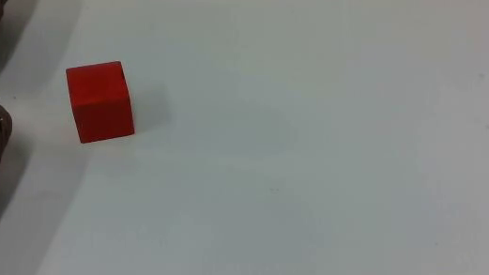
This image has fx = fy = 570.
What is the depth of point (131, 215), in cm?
46.6
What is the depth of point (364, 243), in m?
0.451
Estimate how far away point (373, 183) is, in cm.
49.1
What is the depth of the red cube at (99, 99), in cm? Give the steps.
Physical span ≈ 6.7 cm
Edges: (94, 65), (106, 139)
Span in pixels = √((106 - 94)² + (139 - 65)²) = 75 px
Depth = focal length × physical span / span in pixels = 570 × 6.7 / 75 = 50.9 cm
